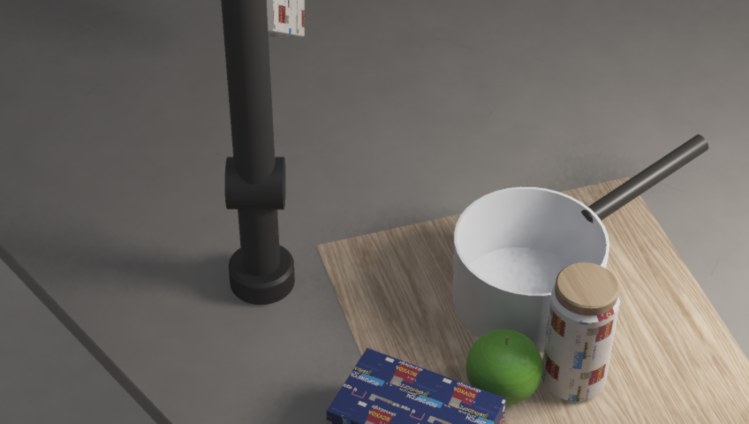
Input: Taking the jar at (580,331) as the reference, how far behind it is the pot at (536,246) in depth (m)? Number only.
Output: 0.24
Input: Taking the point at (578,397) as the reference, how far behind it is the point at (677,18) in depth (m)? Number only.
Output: 0.52
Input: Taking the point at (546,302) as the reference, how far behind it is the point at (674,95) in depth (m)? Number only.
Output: 0.39
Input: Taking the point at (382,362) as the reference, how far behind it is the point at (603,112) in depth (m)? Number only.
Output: 0.39
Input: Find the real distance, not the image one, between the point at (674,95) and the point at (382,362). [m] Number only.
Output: 0.65
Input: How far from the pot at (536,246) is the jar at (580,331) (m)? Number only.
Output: 0.26
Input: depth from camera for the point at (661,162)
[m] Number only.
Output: 1.69
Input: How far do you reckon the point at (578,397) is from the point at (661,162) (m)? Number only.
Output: 0.30
